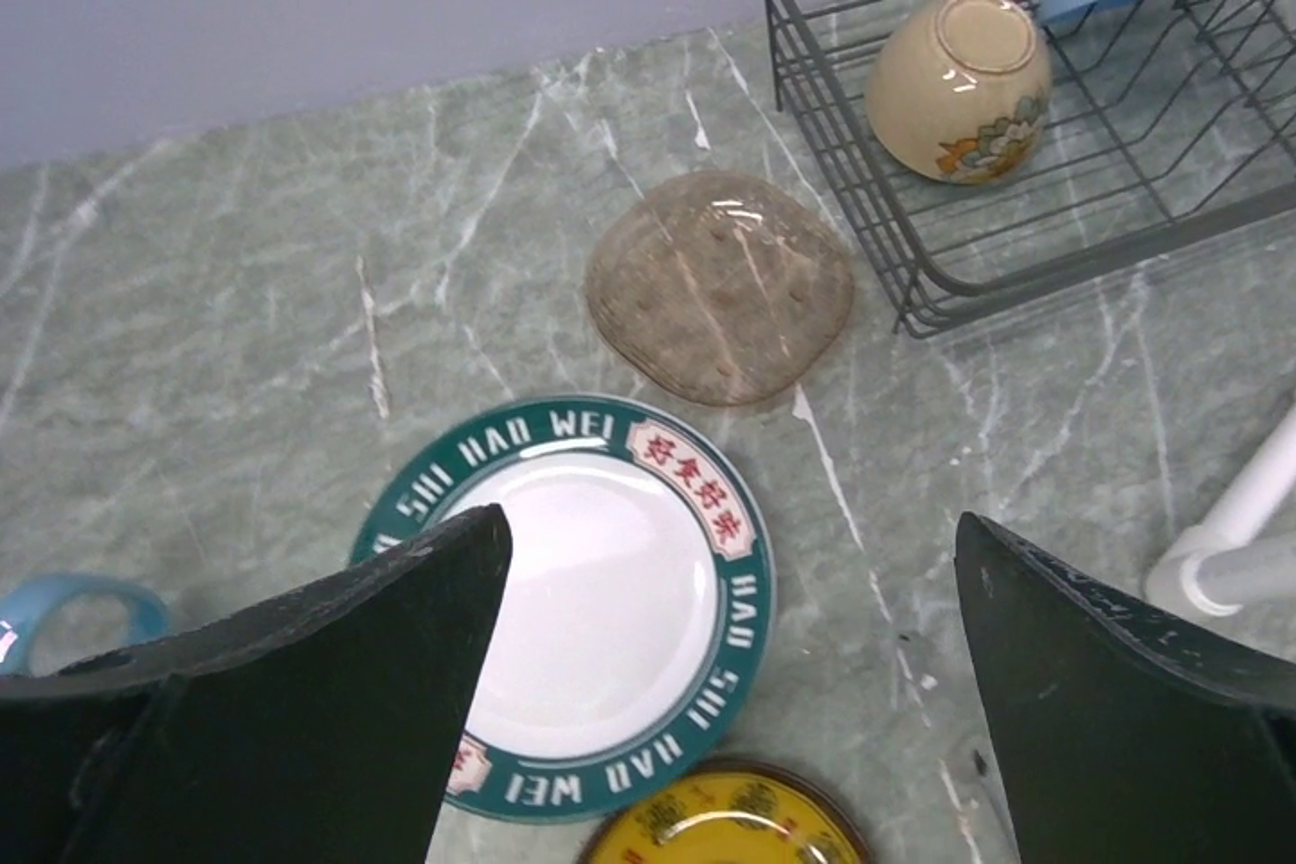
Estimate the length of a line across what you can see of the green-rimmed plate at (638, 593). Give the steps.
Actual size ~ 19.8 cm
Edges: (504, 407), (657, 789)
Apparent size = sqrt((657 - 504)**2 + (789 - 407)**2) = 412 px
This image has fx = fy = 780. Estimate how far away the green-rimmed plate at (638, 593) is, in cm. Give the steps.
Distance from the camera = focal length * actual size / apparent size = 780 * 19.8 / 412 = 37.5 cm
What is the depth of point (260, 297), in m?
0.44
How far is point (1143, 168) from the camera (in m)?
0.52
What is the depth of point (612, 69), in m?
0.52
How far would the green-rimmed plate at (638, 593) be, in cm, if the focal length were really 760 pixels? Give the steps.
Distance from the camera = focal length * actual size / apparent size = 760 * 19.8 / 412 = 36.5 cm
